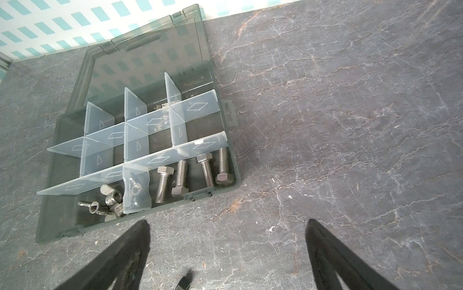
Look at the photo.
**Work out where to send the fingers, relative to themselves, to reach the lid located at [150, 57].**
left: 17.1 centimeters; up: 7.5 centimeters; forward: 34.8 centimeters

